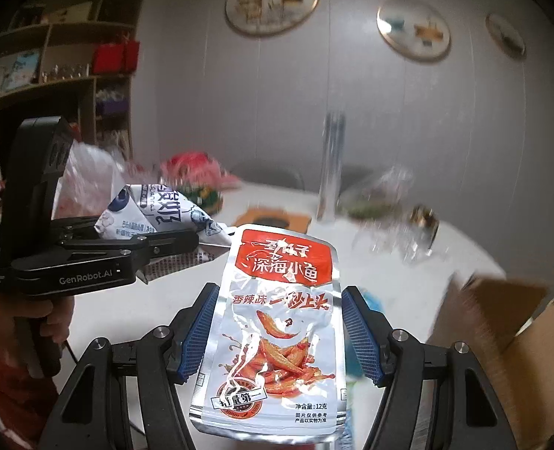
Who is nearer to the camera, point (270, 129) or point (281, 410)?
Point (281, 410).

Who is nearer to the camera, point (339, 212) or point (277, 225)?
Point (277, 225).

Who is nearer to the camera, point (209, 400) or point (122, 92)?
Point (209, 400).

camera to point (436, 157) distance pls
94.3 centimeters.

